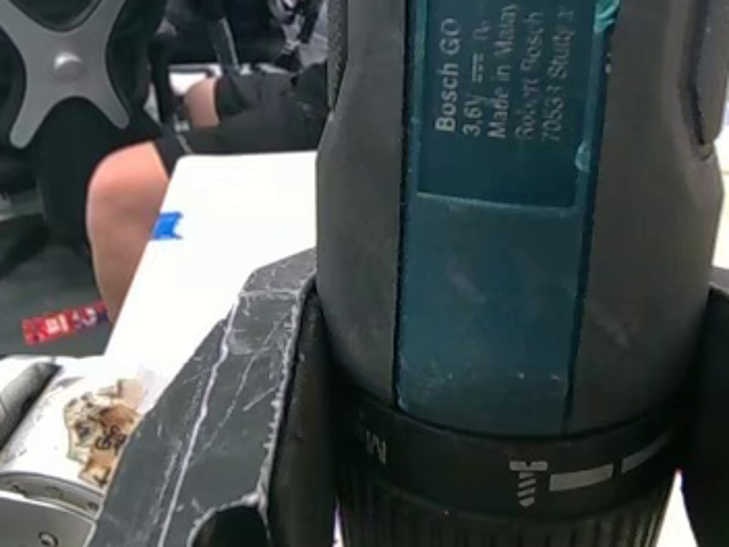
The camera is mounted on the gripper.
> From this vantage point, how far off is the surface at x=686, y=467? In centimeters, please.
8.2 centimeters
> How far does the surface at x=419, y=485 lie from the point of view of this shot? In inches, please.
3.0 inches
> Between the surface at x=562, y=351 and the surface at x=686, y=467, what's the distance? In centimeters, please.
2.5 centimeters
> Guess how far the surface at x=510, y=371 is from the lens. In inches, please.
2.7 inches
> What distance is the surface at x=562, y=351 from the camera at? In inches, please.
2.7 inches
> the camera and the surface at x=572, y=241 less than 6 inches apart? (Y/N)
Y
